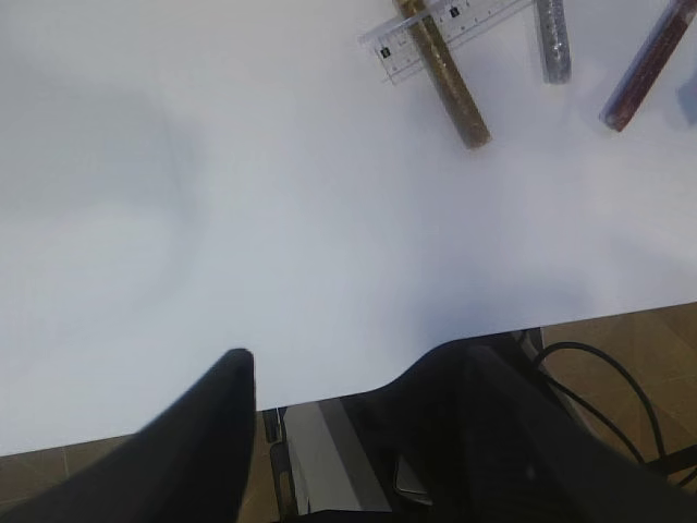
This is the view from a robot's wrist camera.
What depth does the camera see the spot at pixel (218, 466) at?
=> About 9.2 cm
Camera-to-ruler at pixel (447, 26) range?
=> About 33.3 cm
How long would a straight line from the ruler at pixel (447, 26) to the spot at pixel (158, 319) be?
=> About 25.0 cm
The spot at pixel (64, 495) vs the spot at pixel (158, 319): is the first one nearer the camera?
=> Yes
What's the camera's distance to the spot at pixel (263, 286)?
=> About 33.0 cm
